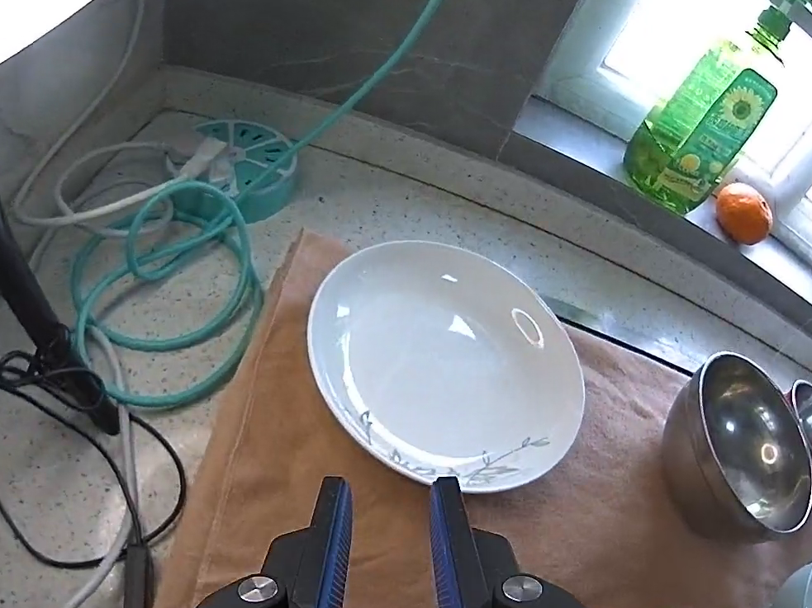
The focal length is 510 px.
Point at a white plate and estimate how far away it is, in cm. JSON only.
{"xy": [445, 374], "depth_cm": 32.5}
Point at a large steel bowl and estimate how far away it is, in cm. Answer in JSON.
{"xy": [743, 448], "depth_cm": 32.4}
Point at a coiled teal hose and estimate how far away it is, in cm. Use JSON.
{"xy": [164, 299], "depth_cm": 33.3}
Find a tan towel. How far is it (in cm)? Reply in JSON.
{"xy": [569, 555], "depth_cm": 27.8}
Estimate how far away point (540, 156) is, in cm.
44.9
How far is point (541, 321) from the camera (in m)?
0.344
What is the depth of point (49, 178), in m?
0.309
